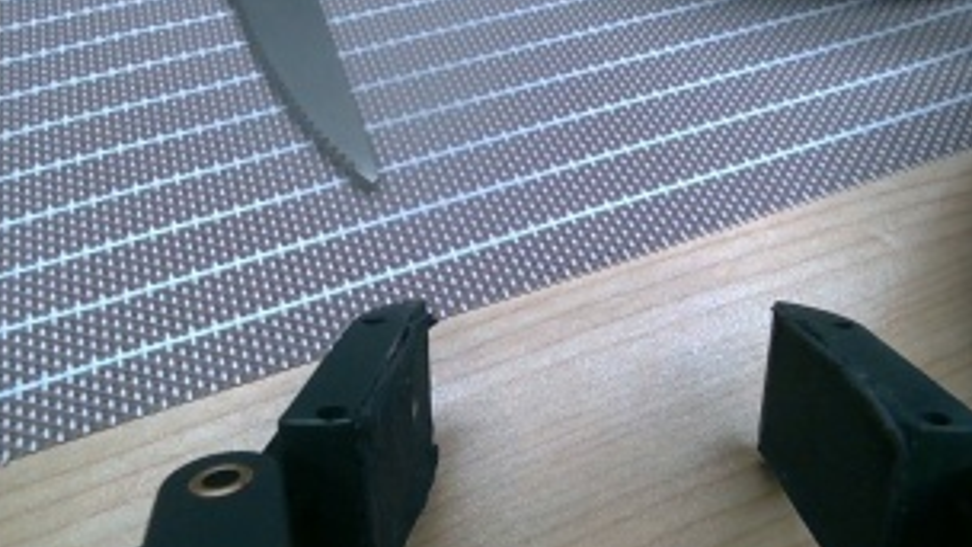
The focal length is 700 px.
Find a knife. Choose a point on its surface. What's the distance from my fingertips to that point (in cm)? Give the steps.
Where the fingertips would meet: pixel (591, 361), depth: about 11.4 cm
Knife: pixel (289, 11), depth: about 16.2 cm
Ahead = object depth - fingertip depth = 16.2 - 11.4 = 4.8 cm
Right of the fingertips: about -6.7 cm
Down from the fingertips: about -7.9 cm
Straight-line distance = sqrt(ahead^2 + right^2 + down^2) = sqrt(4.8^2 + (-6.7)^2 + (-7.9)^2) = 11.4 cm
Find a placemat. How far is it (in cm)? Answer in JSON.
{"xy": [631, 84], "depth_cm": 15.3}
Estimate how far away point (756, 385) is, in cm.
11.5
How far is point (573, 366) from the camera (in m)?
0.116
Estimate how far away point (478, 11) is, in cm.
16.6
